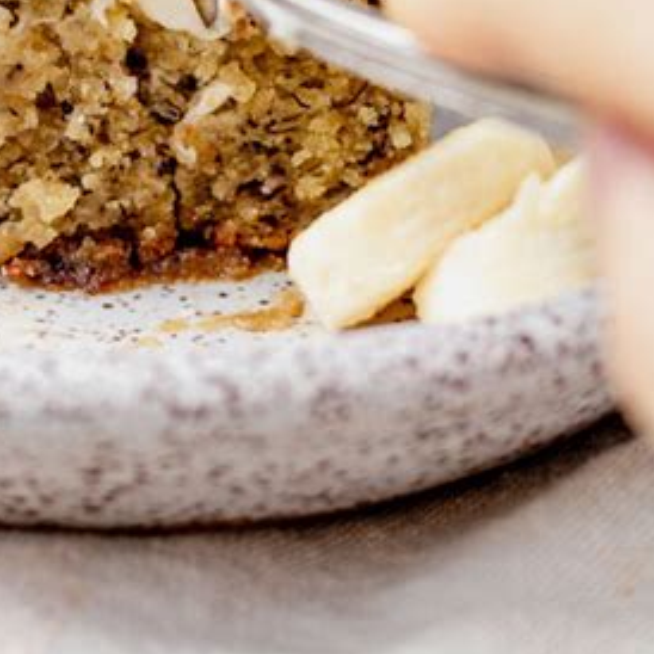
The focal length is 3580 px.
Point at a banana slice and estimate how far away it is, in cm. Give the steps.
Location: (409, 220)
Opposite edges: (304, 294), (538, 134)
Size in pixels = √((538 − 304)² + (294 − 134)²) = 283 px
Real size ≈ 2.9 cm
Depth = focal length × real size ÷ size in pixels = 3580 × 2.9 ÷ 283 = 36.7 cm
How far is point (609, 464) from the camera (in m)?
0.358
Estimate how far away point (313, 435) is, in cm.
33.2
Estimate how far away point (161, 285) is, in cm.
38.9
